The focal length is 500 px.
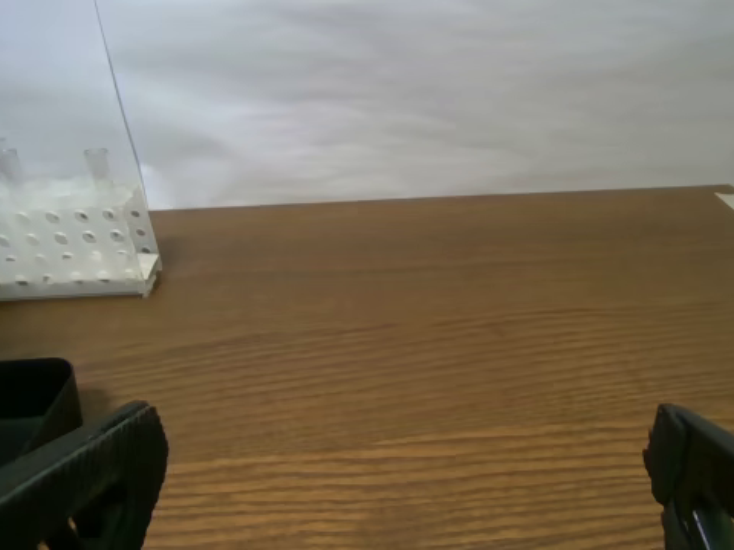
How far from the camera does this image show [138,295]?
1.525ft

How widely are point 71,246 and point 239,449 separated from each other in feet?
0.799

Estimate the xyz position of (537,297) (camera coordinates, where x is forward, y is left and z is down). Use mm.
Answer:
(448, -157, 20)

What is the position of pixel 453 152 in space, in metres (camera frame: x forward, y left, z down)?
(0.623, -0.109, -0.154)

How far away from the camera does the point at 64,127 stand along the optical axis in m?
0.571

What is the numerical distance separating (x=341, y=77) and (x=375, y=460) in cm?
42.8

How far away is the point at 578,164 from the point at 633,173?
3.38 inches

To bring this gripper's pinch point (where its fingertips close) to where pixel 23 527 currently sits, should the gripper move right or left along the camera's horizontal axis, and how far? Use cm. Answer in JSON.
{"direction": "left", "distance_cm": 5.3}

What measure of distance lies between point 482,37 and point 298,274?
13.24 inches

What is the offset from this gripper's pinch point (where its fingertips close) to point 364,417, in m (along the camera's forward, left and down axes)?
(0.233, 0.009, 0.063)

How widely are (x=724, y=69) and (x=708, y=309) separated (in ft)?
1.200

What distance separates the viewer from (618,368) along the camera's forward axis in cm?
36.2

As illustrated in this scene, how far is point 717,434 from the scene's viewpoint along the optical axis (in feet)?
0.253

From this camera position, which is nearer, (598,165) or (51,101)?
(51,101)

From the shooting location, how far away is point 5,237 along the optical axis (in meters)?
0.422

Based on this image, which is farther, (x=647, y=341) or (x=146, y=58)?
(x=146, y=58)

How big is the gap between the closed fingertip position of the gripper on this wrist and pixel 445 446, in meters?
0.227

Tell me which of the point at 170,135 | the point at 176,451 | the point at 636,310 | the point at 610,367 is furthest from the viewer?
the point at 170,135

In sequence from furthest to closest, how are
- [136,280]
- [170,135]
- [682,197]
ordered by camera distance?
[682,197] > [170,135] > [136,280]

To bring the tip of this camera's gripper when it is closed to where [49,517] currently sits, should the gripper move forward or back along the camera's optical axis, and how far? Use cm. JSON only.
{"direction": "back", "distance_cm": 2.6}

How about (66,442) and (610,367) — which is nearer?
(66,442)

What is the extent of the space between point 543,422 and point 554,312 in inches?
5.21

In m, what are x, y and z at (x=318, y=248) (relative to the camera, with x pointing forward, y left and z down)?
(0.535, 0.049, -0.028)

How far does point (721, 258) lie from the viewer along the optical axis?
1.631 feet

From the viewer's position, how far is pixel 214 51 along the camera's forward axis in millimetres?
544

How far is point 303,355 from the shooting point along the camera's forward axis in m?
0.389

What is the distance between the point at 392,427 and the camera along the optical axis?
32.4cm
